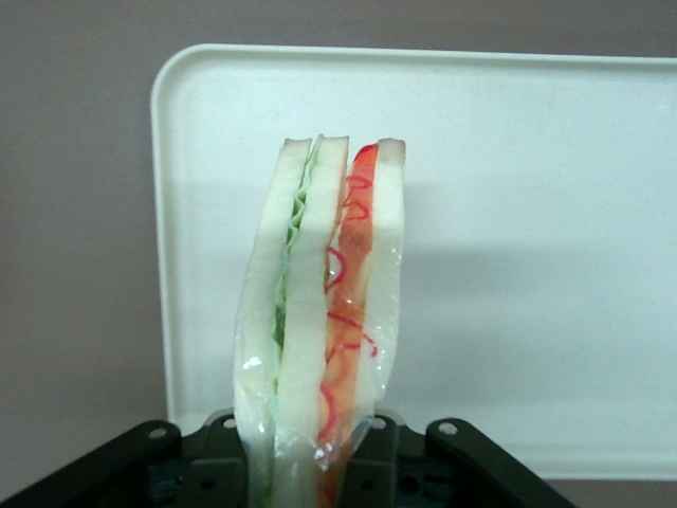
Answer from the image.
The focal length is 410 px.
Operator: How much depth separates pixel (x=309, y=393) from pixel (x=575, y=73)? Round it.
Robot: Approximately 5 inches.
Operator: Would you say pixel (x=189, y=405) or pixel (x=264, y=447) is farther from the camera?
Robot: Pixel (x=189, y=405).
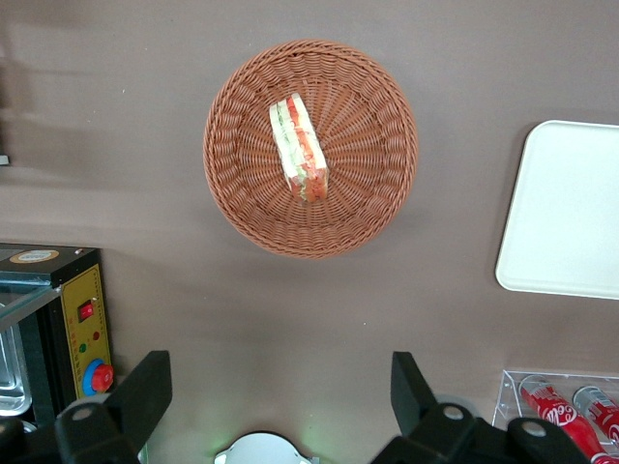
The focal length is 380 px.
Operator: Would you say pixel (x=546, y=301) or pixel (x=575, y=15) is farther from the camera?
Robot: Pixel (x=546, y=301).
